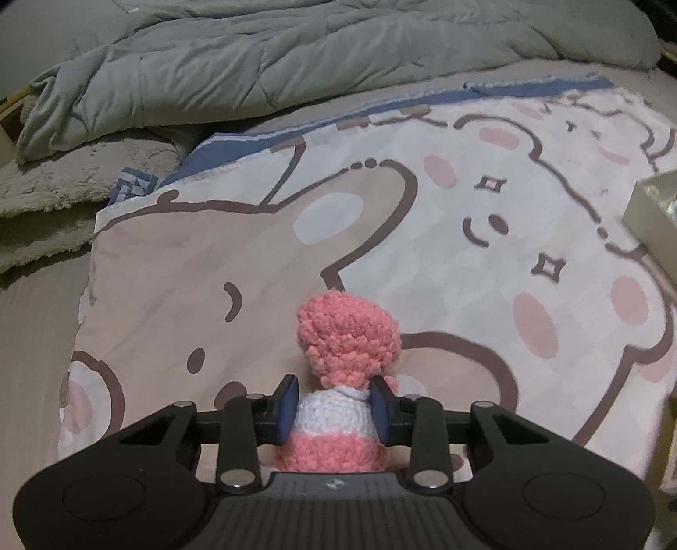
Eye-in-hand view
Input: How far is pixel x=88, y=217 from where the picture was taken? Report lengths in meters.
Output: Maybe 0.362 meters.
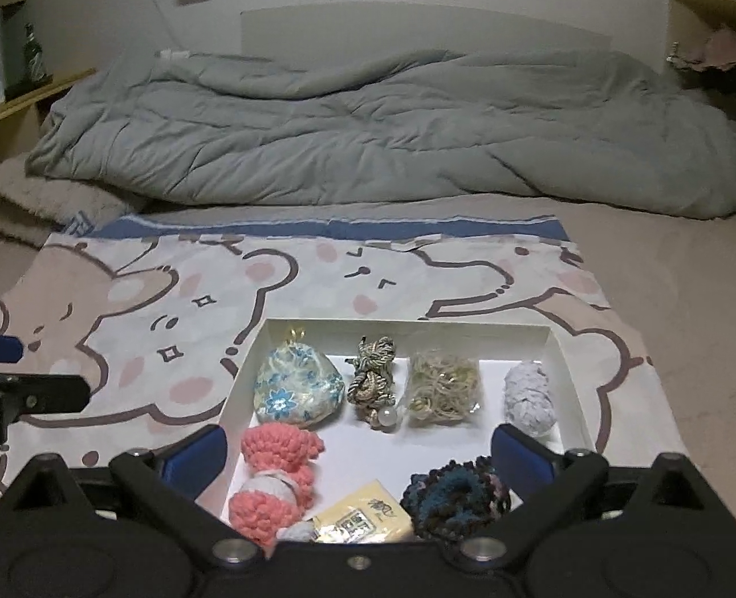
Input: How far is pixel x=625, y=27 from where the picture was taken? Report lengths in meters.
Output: Maybe 1.003 meters.
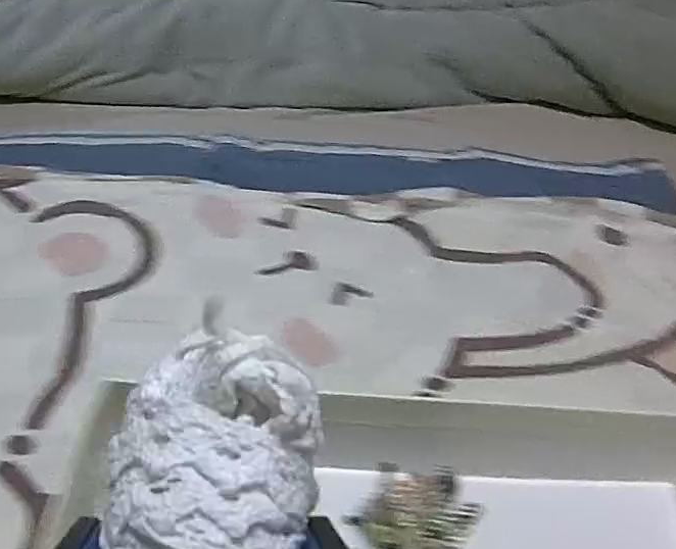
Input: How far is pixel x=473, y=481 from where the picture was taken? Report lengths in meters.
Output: Maybe 0.378 meters.
